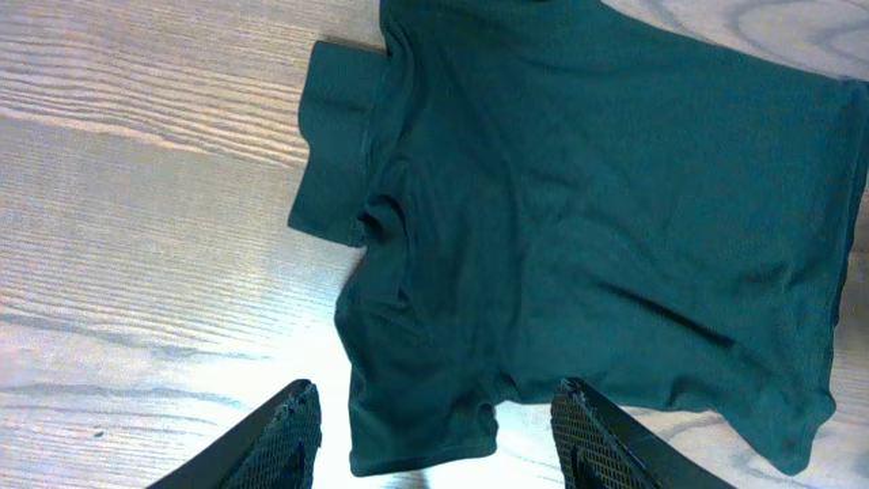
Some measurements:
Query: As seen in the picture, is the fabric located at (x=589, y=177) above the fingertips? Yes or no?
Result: Yes
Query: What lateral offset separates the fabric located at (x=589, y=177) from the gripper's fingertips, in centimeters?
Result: 15.9 centimeters right
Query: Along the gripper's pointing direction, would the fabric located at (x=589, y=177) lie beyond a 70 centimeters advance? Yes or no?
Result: No
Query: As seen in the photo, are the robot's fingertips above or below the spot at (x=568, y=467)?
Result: Above
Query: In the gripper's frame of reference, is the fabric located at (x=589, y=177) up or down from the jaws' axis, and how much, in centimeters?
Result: 6.7 centimeters down
